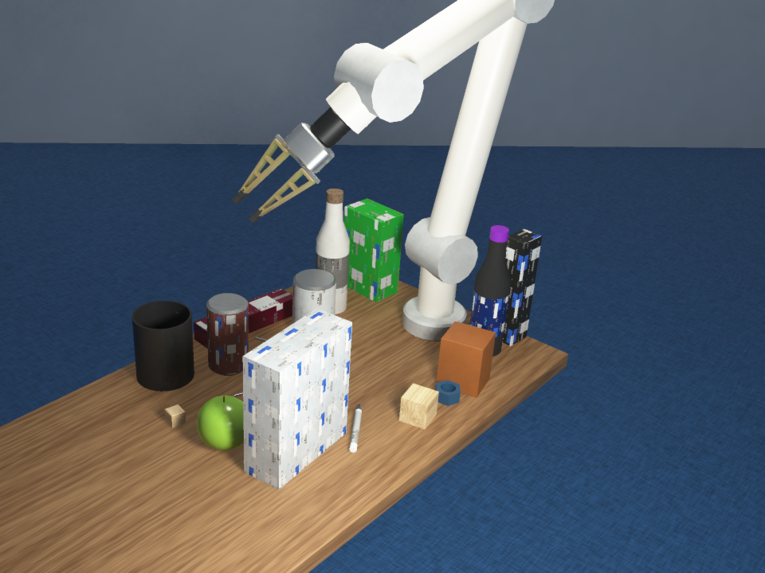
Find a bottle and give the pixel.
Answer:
(492, 288)

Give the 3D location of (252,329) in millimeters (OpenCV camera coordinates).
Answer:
(-229, 75, 1659)

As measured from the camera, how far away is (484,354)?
1.496 meters

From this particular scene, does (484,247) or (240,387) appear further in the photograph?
(484,247)

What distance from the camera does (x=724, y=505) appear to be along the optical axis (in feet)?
7.856

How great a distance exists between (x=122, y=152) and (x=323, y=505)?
10.862ft

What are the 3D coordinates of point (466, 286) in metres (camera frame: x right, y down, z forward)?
(0.297, 0.001, 3.342)

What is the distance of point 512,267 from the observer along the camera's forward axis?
5.287 ft

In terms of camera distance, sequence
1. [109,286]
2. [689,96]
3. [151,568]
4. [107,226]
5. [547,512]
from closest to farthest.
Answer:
[151,568], [547,512], [109,286], [107,226], [689,96]

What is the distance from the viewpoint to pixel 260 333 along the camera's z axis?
1663 millimetres

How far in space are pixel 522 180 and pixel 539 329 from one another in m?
1.318

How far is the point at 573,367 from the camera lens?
292.2 cm

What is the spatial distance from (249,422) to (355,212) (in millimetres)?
576

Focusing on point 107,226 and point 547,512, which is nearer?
point 547,512

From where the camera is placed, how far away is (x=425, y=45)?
133.7 centimetres

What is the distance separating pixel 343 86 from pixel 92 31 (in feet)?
10.372

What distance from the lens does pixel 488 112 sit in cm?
152.8

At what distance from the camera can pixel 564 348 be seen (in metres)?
3.014
